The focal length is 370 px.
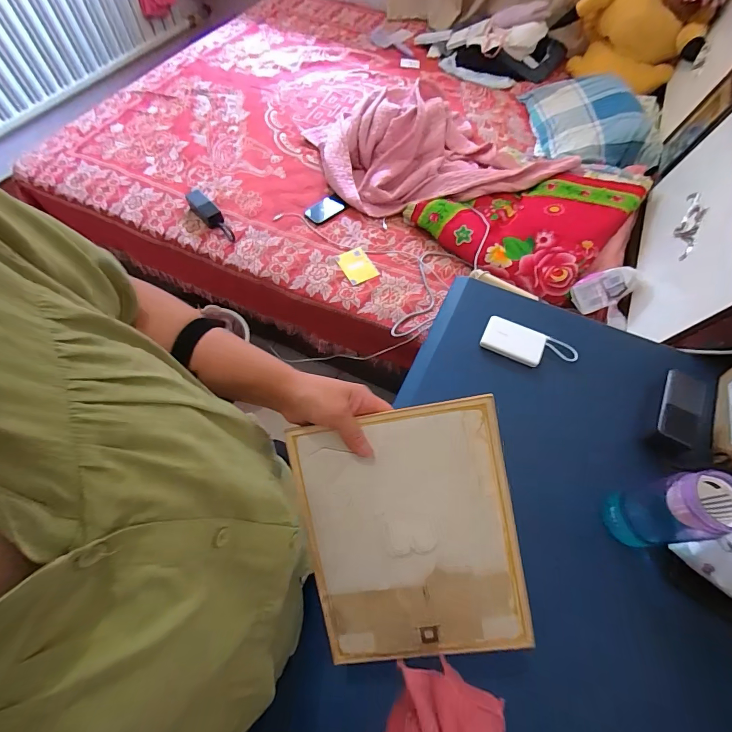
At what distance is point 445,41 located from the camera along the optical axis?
6.809 ft

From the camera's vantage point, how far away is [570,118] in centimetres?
167.8

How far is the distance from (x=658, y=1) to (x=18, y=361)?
8.928ft

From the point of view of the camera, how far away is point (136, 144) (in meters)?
1.59

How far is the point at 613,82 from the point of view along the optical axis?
1.62 meters

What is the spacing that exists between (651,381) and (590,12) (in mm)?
2256

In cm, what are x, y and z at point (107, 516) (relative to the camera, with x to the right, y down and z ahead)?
(-13.0, 7.5, 18.6)

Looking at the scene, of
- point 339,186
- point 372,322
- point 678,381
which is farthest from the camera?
point 339,186

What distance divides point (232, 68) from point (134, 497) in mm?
2529

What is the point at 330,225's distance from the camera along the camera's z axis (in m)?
1.32

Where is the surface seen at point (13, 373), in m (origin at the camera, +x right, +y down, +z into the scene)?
(-0.163, 0.003, 0.171)

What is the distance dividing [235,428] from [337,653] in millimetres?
286

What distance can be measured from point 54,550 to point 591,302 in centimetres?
118.6

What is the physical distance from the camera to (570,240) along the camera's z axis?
1.11 m

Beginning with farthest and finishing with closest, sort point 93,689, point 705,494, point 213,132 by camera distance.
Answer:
point 213,132 → point 705,494 → point 93,689

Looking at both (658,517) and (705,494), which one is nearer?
(705,494)

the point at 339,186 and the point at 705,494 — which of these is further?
the point at 339,186

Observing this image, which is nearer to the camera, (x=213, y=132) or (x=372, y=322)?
(x=372, y=322)

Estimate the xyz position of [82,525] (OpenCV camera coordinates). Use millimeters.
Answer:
(-138, 77, 181)

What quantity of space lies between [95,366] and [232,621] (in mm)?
205

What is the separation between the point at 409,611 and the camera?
38.3 cm

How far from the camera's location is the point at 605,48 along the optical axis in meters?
1.92

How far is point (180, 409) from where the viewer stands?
0.794 feet
